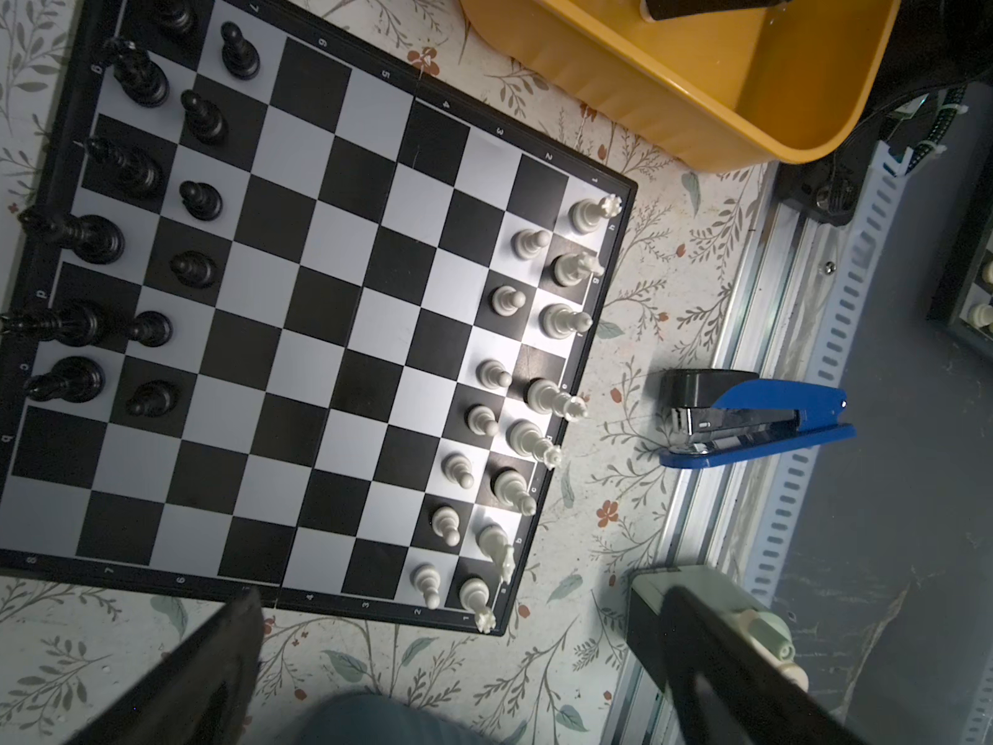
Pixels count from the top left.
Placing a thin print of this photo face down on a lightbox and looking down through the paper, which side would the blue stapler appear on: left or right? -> Left.
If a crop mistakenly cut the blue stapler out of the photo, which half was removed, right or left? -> Right.
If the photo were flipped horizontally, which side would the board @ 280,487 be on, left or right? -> Right.
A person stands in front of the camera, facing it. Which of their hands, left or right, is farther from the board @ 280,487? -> Left.
